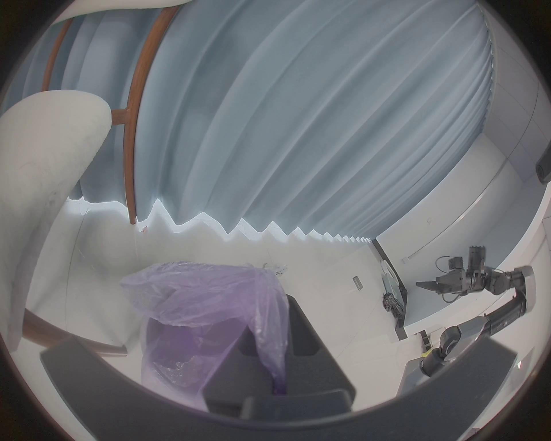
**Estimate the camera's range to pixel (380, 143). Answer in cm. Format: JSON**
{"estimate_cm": 51.9}

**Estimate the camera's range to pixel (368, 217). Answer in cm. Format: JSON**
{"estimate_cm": 126.9}

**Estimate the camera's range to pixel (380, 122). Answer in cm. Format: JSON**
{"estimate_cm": 47.8}

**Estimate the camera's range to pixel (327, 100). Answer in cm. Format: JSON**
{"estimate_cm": 30.6}

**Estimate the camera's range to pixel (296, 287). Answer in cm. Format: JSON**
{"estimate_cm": 70.5}

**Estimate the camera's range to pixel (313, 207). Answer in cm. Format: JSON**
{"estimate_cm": 74.9}

